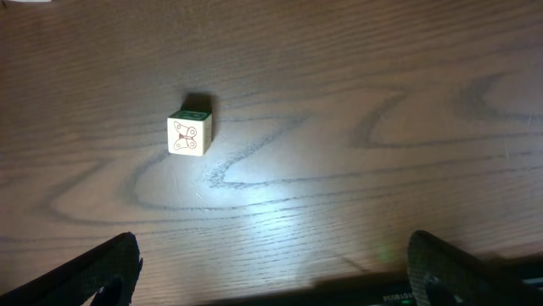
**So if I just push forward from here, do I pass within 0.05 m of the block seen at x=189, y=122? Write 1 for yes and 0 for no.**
0

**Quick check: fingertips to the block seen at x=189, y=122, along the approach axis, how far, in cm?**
13.6 cm from the fingertips.

